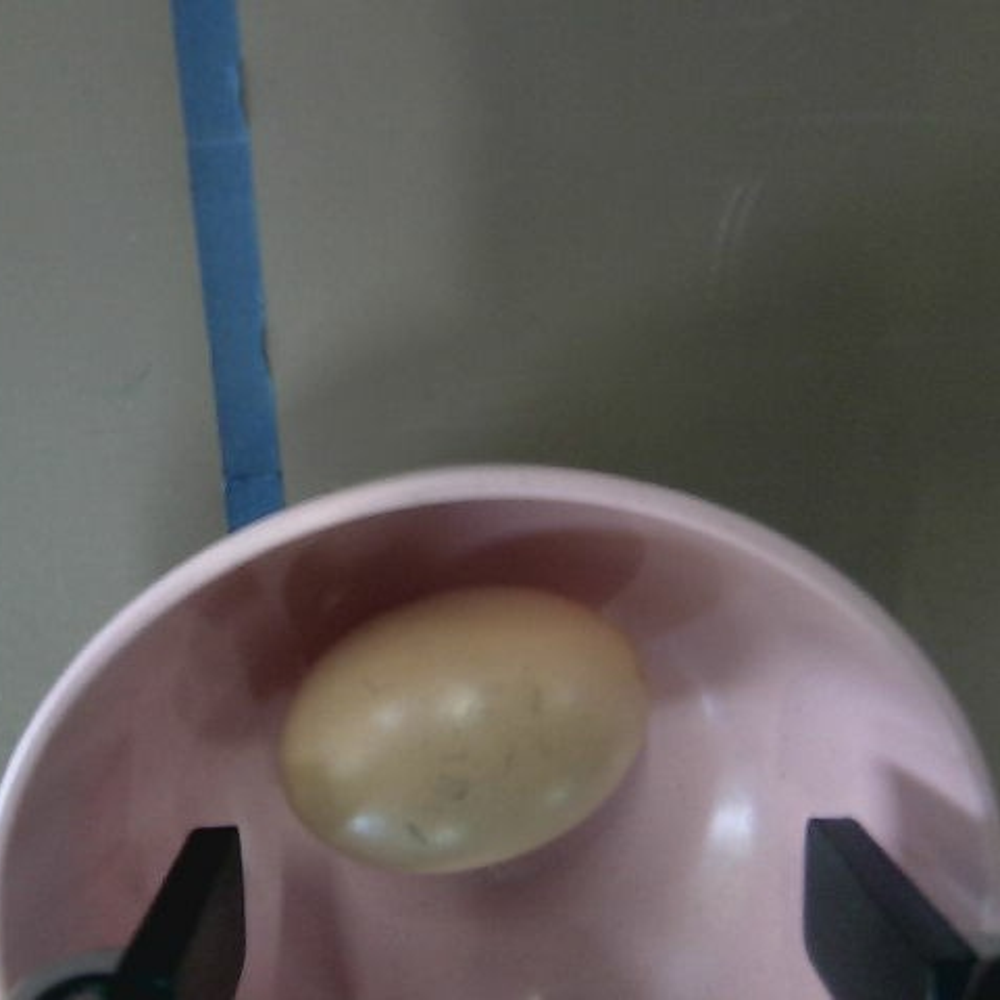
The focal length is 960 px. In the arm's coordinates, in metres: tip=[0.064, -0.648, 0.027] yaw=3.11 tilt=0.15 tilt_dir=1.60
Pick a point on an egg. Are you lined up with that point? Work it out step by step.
Egg: pixel (465, 728)
Where the gripper would land: (515, 849)
Error right in the image: about -0.008 m
Error up in the image: about 0.028 m
Image right, in the arm's axes = (cos(yaw), sin(yaw)) = (cos(3.11), sin(3.11)) = (-1.000, 0.032)
Image up, in the arm's axes = (-sin(yaw), cos(yaw)) = (-0.032, -1.000)
Move = error right * image right + error up * image up = -0.008 * (-1.000, 0.032) + 0.028 * (-0.032, -1.000) = (0.007, -0.028) m
Goal = tip + move = (0.064, -0.648) + (0.007, -0.028) = (0.071, -0.676) m
Distance to move = sqrt(0.007^2 + (-0.028)^2) = 0.029 m
Lined up (within 0.02 m)? 0.029 >= 0.02, so no
